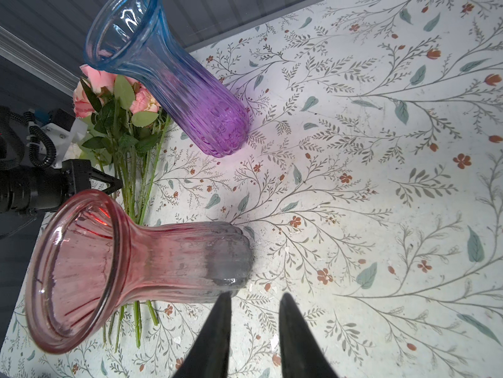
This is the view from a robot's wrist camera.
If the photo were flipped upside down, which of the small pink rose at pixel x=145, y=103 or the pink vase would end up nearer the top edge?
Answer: the pink vase
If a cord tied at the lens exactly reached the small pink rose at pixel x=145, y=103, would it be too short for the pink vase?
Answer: no
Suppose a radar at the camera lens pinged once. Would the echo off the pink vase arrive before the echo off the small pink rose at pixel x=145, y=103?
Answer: yes
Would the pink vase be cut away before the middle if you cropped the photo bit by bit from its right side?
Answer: no
